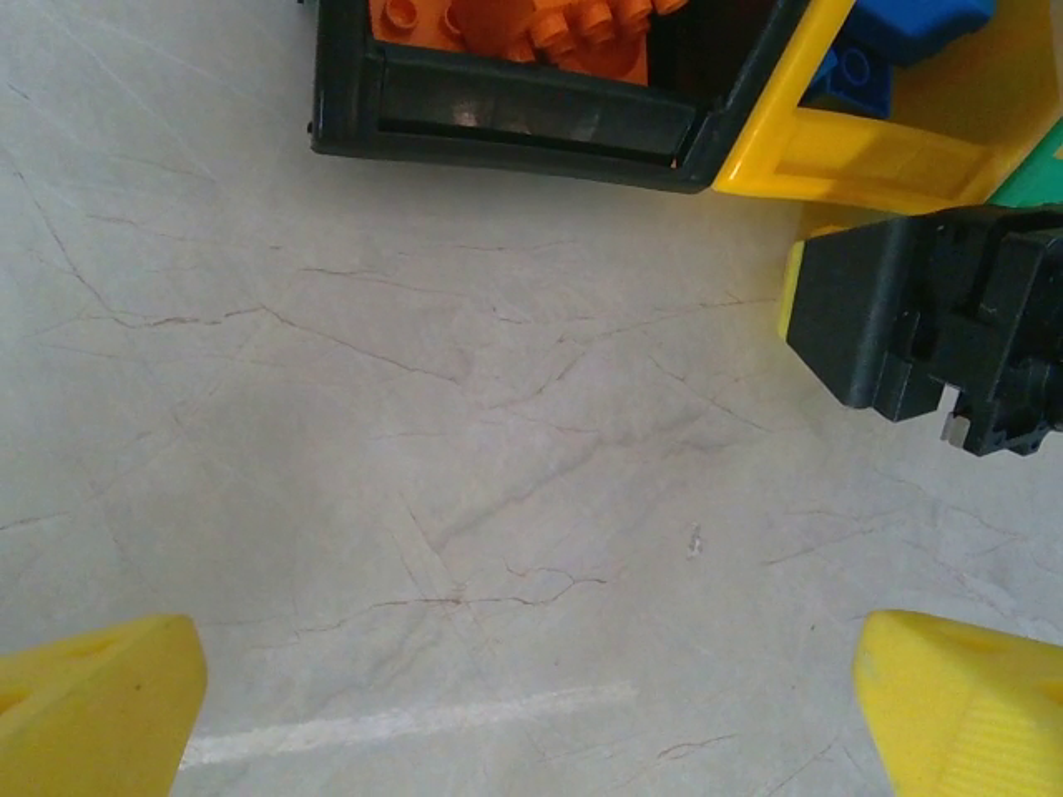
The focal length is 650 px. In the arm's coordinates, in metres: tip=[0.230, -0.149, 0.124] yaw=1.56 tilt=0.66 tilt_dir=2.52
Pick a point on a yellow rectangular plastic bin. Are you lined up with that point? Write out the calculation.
Yellow rectangular plastic bin: pixel (975, 107)
Going straight down, the gripper lands at: (374, 547)
Offset right in the picture ≈ 0.204 m
Offset up in the picture ≈ 0.151 m
Picture right, in the arm's axes = (cos(yaw), sin(yaw)) = (cos(1.56), sin(1.56)) = (0.011, 1.000)
Picture up, in the arm's axes = (-sin(yaw), cos(yaw)) = (-1.000, 0.011)
Move = offset right × picture right + offset up × picture up = 0.204 × (0.011, 1.000) + 0.151 × (-1.000, 0.011) = (-0.149, 0.206) m
New position = tip + move = (0.230, -0.149) + (-0.149, 0.206) = (0.081, 0.057) m
Distance to move = √((-0.149)² + 0.206²) = 0.254 m
Lined up (within 0.02 m)? 0.254 ≥ 0.02, so no
